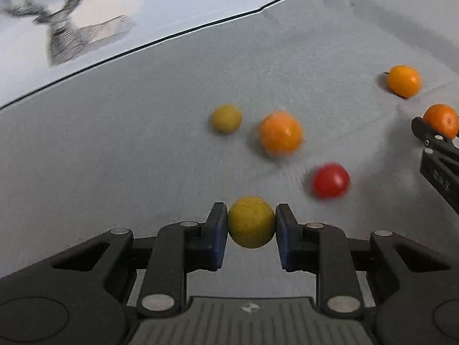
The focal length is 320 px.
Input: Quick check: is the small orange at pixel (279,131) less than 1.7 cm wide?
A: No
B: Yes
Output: A
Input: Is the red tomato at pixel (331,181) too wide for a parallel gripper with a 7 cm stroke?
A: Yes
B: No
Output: B
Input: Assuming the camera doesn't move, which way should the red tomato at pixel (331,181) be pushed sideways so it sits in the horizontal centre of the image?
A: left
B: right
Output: A
